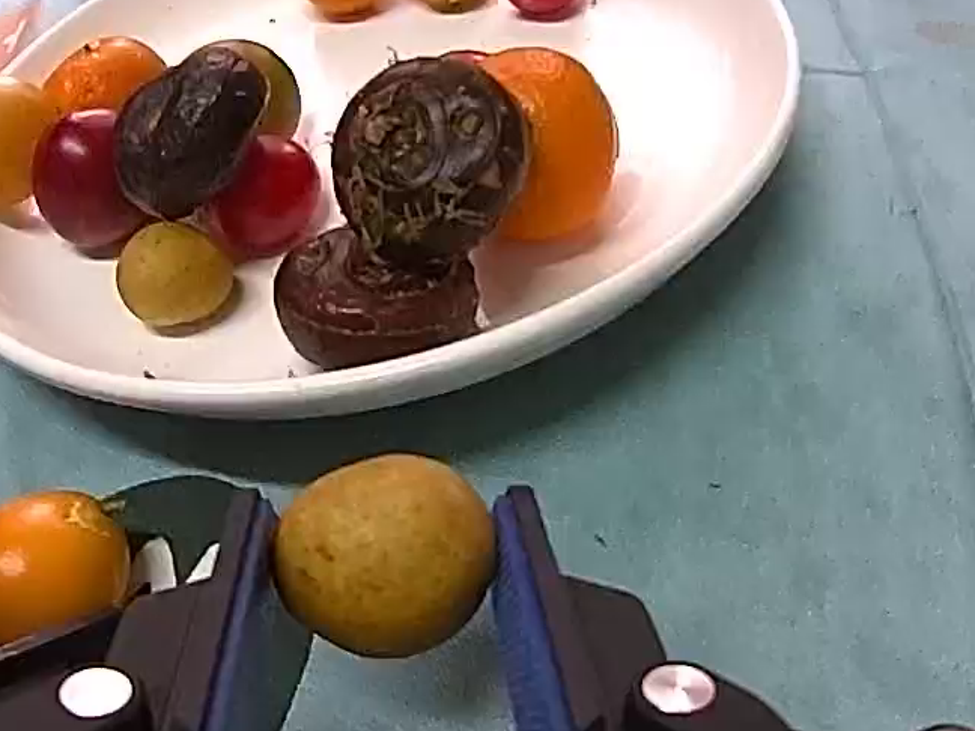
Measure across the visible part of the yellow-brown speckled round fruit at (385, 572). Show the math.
True span ≈ 2.6 cm
Opposite edges: (385, 454), (385, 659)
Span in pixels = 659 − 454 = 205 px
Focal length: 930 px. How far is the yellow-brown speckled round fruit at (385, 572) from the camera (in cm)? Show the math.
Distance from the camera = focal length × true span / span in pixels = 930 × 2.6 / 205 = 11.8 cm
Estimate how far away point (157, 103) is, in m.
0.218
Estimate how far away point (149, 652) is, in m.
0.088
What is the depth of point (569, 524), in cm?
17.3
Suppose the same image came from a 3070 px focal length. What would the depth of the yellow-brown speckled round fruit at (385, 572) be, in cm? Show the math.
Distance from the camera = focal length × true span / span in pixels = 3070 × 2.6 / 205 = 38.9 cm
